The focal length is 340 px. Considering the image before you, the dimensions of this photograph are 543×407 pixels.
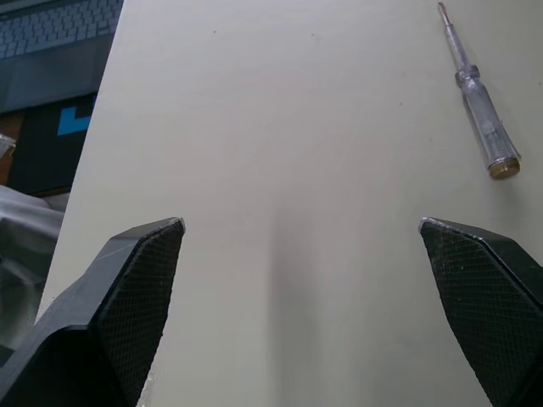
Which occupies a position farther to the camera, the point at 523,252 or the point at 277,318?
the point at 277,318

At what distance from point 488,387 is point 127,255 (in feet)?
0.265

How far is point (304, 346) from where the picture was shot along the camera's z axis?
144 mm

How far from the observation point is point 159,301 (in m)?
0.080

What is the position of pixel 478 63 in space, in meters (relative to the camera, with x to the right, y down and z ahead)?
(0.115, -0.077, 0.185)

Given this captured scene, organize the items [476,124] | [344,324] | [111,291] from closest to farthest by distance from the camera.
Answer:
[111,291]
[344,324]
[476,124]

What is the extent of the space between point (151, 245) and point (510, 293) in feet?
0.247

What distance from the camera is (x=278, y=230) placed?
16.7 cm

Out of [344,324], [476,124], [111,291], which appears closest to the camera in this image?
[111,291]

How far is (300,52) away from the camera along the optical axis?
0.215 metres

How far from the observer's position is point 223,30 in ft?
0.780

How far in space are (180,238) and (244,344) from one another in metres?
0.072

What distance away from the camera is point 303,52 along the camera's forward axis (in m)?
0.214

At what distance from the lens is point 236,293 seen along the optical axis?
0.514ft

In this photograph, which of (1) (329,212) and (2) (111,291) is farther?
(1) (329,212)

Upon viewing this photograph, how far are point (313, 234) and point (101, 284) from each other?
113mm

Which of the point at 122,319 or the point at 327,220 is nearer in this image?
the point at 122,319

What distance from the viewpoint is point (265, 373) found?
0.141m

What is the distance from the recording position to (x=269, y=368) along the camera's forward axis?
0.466 feet

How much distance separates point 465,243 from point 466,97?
0.133 meters

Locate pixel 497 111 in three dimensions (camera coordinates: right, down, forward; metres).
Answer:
(0.117, -0.047, 0.173)

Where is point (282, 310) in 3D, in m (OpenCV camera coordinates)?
(0.004, 0.049, 0.151)

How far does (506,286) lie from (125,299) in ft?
0.244
